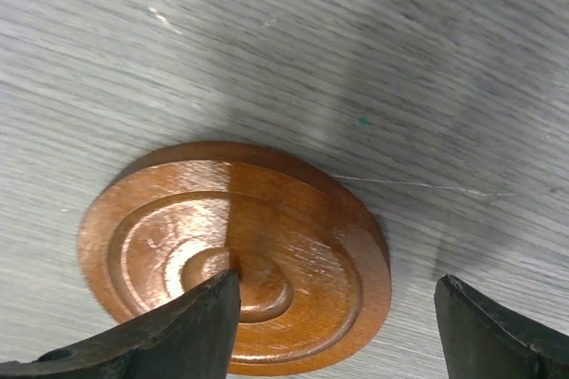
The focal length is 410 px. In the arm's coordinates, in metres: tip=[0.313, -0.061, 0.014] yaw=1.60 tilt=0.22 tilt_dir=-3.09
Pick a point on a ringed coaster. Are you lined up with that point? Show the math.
Ringed coaster: at (217, 207)
Where the gripper would land: (336, 281)
Offset right in the image ≈ -0.036 m
Offset up in the image ≈ 0.033 m
Image right, in the arm's axes = (cos(yaw), sin(yaw)) = (cos(1.60), sin(1.60)) = (-0.029, 1.000)
Image up, in the arm's axes = (-sin(yaw), cos(yaw)) = (-1.000, -0.029)
Move = offset right × image right + offset up × image up = -0.036 × (-0.029, 1.000) + 0.033 × (-1.000, -0.029) = (-0.032, -0.037) m
Goal = tip + move = (0.313, -0.061) + (-0.032, -0.037) = (0.281, -0.098) m
Distance to move = √((-0.032)² + (-0.037)²) = 0.049 m
Lined up (within 0.02 m)? 0.049 ≥ 0.02, so no
